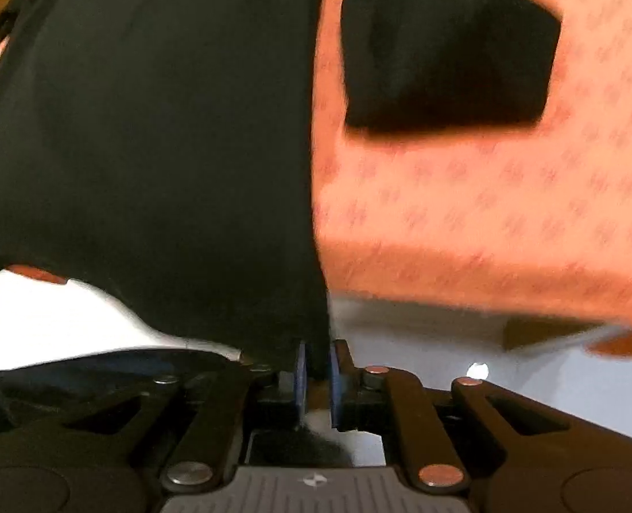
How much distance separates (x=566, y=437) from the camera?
61 mm

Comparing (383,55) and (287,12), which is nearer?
(383,55)

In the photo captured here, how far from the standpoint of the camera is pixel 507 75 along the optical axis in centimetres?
17.6

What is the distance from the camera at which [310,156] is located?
22.0 centimetres

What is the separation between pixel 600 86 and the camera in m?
0.192

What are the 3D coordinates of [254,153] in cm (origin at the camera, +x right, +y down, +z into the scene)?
(-3.4, -5.7, 23.1)

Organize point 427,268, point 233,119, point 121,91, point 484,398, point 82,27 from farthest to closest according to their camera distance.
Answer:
1. point 82,27
2. point 121,91
3. point 233,119
4. point 427,268
5. point 484,398

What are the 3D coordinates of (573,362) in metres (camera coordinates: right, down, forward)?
(0.572, 0.239, 0.806)

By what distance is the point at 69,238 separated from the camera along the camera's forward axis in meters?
0.269

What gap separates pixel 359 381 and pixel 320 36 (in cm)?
22.7

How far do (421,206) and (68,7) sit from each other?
42.3 centimetres

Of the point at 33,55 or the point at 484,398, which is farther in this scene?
the point at 33,55

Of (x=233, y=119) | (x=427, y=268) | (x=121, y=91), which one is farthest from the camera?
(x=121, y=91)

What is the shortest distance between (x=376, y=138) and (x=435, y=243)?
2.58 inches

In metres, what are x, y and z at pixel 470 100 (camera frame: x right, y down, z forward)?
(0.074, -0.074, 0.185)

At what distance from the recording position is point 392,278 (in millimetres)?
207

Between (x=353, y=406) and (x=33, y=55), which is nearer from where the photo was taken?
(x=353, y=406)

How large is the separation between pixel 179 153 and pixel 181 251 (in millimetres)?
63

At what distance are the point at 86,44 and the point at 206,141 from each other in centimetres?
19.9

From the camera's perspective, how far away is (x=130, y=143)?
26.1cm

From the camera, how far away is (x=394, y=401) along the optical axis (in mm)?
82

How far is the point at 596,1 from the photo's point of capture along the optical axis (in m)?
0.206

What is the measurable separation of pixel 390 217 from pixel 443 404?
0.425 feet
